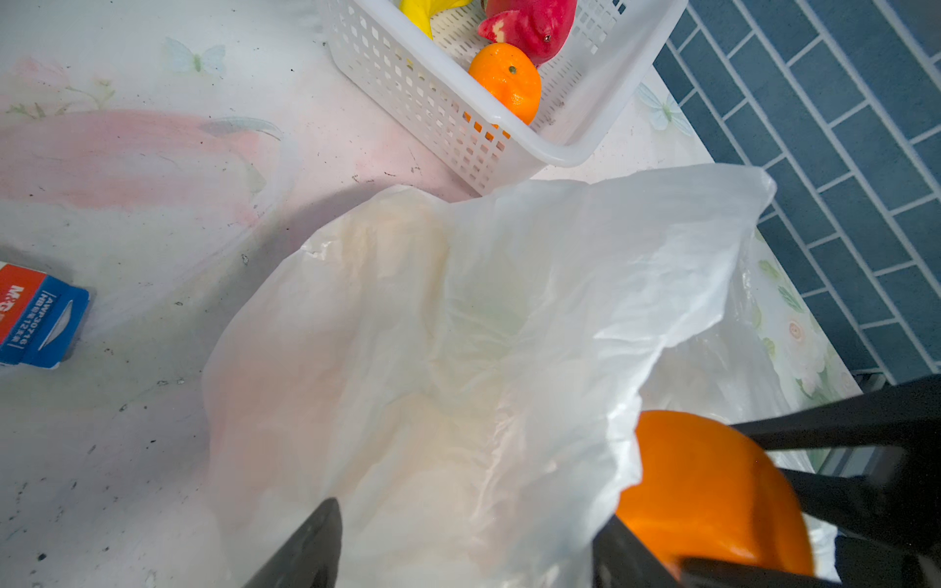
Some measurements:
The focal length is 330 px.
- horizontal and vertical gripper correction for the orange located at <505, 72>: right by 4cm, up by 14cm
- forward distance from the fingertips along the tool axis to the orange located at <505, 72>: 28cm
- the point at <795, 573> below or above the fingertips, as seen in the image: below
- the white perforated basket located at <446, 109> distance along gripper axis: 22cm
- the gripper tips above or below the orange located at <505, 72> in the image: below
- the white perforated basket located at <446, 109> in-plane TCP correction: left by 1cm, up by 11cm
